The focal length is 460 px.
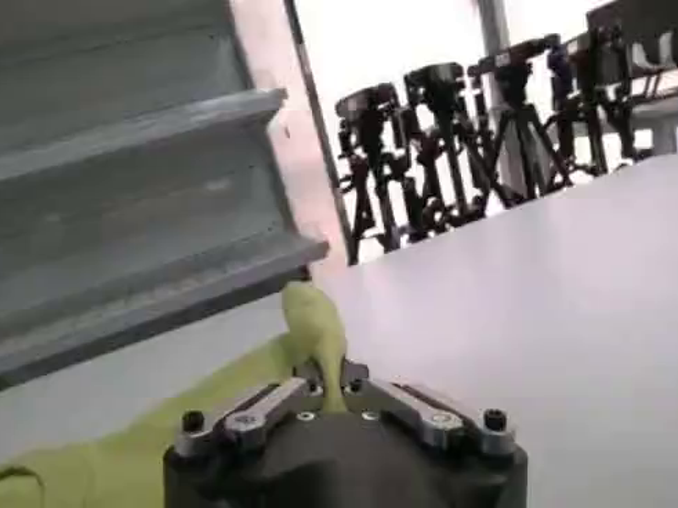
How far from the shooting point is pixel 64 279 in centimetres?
119.8

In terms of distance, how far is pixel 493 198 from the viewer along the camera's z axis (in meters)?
1.615

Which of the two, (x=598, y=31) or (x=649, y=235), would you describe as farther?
(x=598, y=31)

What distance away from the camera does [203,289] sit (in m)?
0.994

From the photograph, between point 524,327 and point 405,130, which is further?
point 405,130

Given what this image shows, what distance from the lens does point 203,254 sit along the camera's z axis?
4.317 ft

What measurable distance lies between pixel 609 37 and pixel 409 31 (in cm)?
68.2

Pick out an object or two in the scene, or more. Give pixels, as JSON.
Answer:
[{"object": "shirt", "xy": [109, 457]}]

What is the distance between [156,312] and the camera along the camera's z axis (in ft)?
3.160

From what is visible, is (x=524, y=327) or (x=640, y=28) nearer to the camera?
(x=524, y=327)

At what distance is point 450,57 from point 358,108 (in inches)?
33.78

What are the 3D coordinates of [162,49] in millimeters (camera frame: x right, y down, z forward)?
(-510, -591, 1278)

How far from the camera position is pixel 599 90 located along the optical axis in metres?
1.524

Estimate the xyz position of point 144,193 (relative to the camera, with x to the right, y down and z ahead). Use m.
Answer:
(-0.553, -0.171, 1.253)

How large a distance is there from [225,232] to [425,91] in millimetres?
720

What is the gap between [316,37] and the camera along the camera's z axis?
162.3cm

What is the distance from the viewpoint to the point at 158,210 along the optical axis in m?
1.272

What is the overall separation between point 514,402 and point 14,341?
3.508 feet
